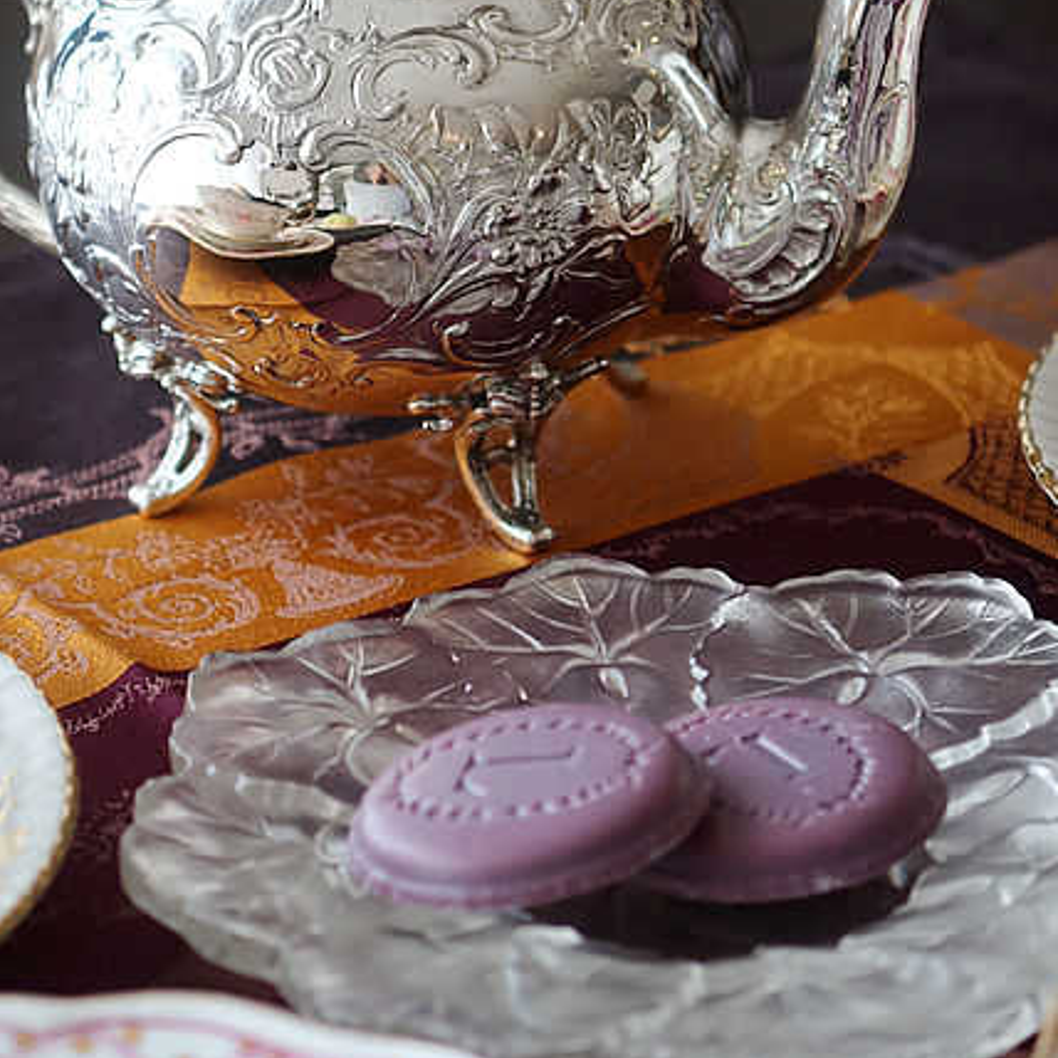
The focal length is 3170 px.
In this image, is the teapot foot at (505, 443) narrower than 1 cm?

no

